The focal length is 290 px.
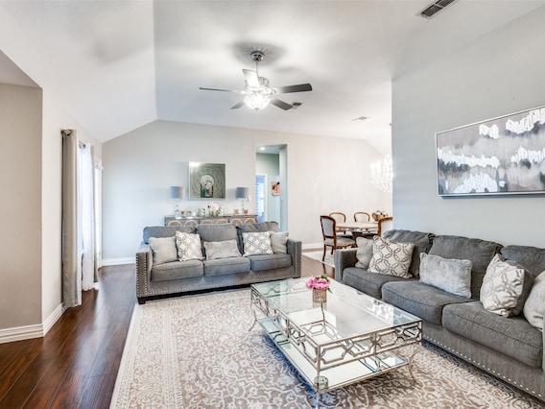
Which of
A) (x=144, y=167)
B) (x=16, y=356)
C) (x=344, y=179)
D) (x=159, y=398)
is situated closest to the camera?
(x=159, y=398)

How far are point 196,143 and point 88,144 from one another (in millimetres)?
2513

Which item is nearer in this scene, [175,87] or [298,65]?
[298,65]

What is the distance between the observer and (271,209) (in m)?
9.94

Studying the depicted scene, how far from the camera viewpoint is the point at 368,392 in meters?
1.97

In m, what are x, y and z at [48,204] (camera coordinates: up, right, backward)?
(0.01, -2.30, -2.99)

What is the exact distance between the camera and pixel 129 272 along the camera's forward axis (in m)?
5.29

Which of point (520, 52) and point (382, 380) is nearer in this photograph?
point (382, 380)

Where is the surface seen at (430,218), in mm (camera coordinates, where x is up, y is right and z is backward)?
(-176, 1994, -3647)

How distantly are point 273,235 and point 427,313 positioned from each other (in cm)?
256

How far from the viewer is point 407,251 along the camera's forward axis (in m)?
3.24

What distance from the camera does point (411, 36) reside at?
3016mm

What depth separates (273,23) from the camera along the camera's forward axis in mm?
2797

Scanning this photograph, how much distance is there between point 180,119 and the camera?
6.17 meters

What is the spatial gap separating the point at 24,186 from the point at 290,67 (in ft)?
10.5

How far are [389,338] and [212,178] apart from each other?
16.6ft

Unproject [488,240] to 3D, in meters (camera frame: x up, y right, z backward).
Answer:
(-0.37, 2.21, -2.94)

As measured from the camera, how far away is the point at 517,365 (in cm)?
189

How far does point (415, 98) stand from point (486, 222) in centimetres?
182

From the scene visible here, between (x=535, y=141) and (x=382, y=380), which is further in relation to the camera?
(x=535, y=141)

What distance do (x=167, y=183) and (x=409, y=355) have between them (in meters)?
5.44

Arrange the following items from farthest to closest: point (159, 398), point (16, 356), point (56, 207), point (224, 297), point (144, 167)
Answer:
point (144, 167)
point (224, 297)
point (56, 207)
point (16, 356)
point (159, 398)

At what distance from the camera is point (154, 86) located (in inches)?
172
